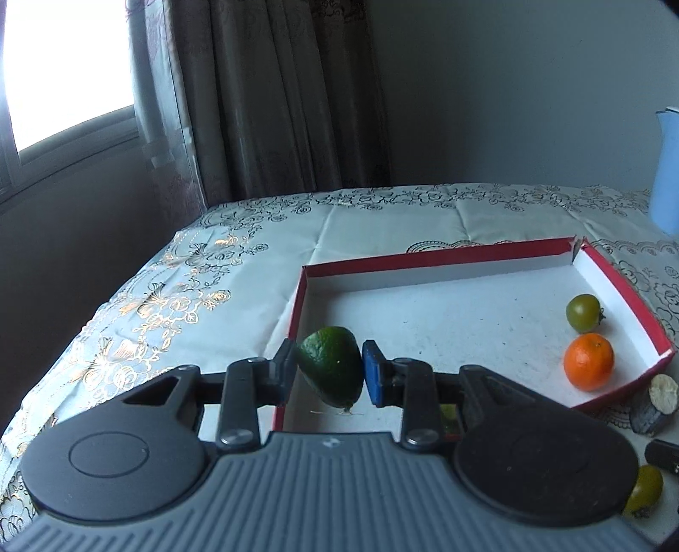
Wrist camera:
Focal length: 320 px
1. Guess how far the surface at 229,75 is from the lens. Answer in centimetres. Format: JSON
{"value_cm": 58}
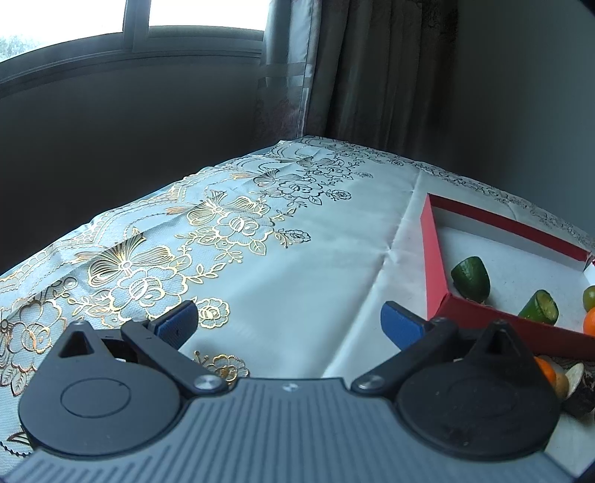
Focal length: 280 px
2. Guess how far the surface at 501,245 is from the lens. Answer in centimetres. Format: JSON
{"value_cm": 27}
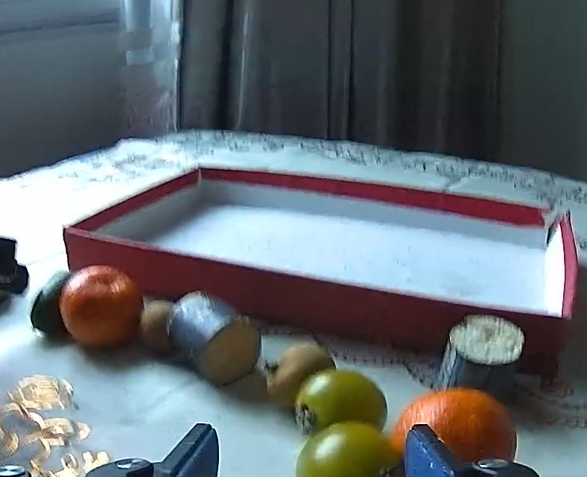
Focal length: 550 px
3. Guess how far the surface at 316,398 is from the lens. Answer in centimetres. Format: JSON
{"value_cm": 20}
